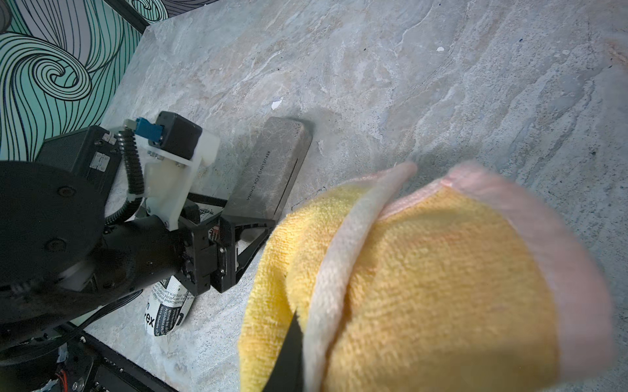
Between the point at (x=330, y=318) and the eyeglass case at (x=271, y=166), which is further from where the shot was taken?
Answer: the eyeglass case at (x=271, y=166)
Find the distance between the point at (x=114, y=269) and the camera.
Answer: about 16.6 cm
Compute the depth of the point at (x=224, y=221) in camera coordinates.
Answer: about 21.4 cm
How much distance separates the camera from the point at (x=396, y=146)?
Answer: about 27.4 cm
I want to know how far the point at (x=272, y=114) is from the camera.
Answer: about 36.6 cm
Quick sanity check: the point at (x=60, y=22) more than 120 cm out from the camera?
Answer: no
